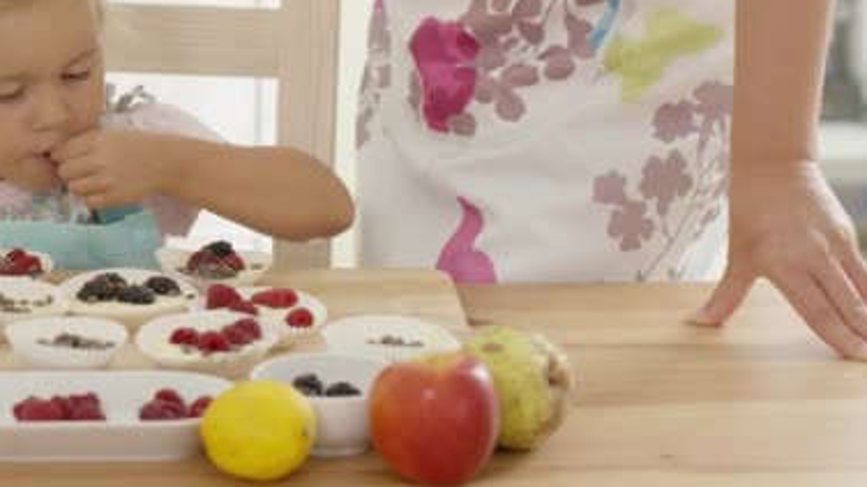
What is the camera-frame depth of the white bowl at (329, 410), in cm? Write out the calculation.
Opposite edges: (248, 375), (377, 375)
Real size across the view ≈ 8.2 cm
Apparent size = 377 − 248 = 129 px
Focal length ≈ 2940 px
Depth = focal length × real size ÷ apparent size = 2940 × 8.2 ÷ 129 = 186.9 cm
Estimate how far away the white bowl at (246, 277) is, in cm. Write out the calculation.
Opposite edges: (158, 262), (272, 268)
Real size across the view ≈ 8.7 cm
Apparent size = √((272 − 158)² + (268 − 262)²) = 114 px
Depth = focal length × real size ÷ apparent size = 2940 × 8.7 ÷ 114 = 224.4 cm
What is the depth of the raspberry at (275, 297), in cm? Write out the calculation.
Opposite edges: (249, 298), (299, 298)
Real size across the view ≈ 3.6 cm
Apparent size = 299 − 249 = 50 px
Depth = focal length × real size ÷ apparent size = 2940 × 3.6 ÷ 50 = 211.7 cm
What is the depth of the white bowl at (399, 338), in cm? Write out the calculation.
Opposite edges: (321, 337), (458, 337)
Real size across the view ≈ 9.5 cm
Apparent size = 458 − 321 = 137 px
Depth = focal length × real size ÷ apparent size = 2940 × 9.5 ÷ 137 = 203.9 cm
